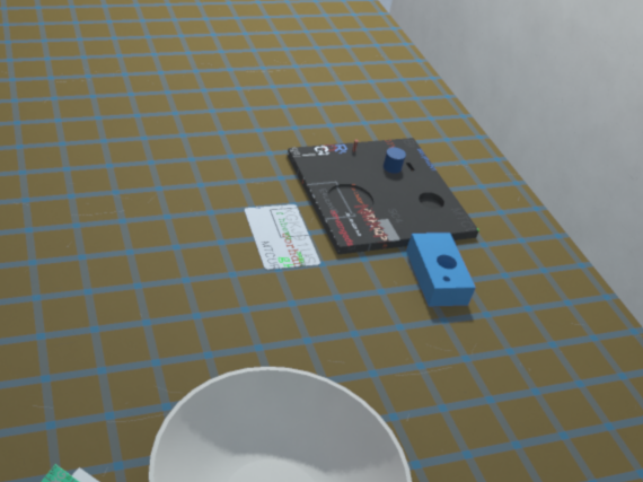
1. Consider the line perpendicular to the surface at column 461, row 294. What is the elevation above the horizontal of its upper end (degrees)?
1
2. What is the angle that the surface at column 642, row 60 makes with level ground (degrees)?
90
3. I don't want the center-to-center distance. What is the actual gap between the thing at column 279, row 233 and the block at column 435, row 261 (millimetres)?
89
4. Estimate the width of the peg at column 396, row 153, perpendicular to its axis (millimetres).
20
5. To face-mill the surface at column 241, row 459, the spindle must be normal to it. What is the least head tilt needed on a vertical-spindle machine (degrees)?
6
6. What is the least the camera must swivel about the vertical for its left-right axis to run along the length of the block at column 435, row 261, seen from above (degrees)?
78
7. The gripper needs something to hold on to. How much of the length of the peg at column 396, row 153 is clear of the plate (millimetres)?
19
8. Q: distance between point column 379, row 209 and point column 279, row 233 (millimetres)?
108
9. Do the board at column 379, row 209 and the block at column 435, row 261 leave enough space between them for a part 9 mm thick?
no
